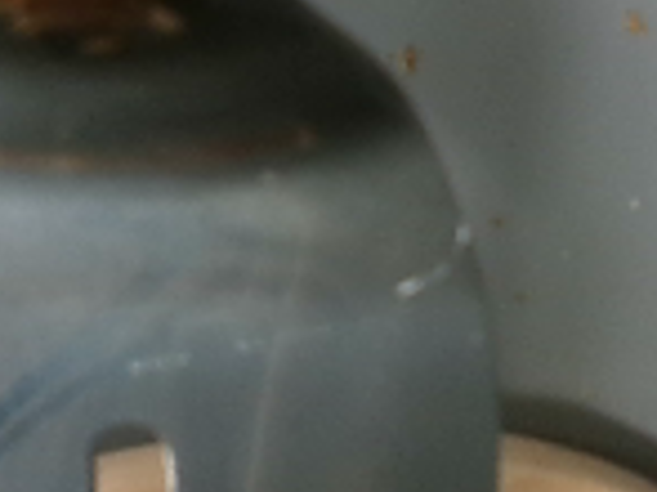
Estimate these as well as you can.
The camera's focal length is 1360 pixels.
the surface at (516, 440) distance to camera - 151 millimetres.
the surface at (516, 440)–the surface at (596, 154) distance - 33 millimetres.
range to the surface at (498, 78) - 149 millimetres.
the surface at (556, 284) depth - 157 millimetres.
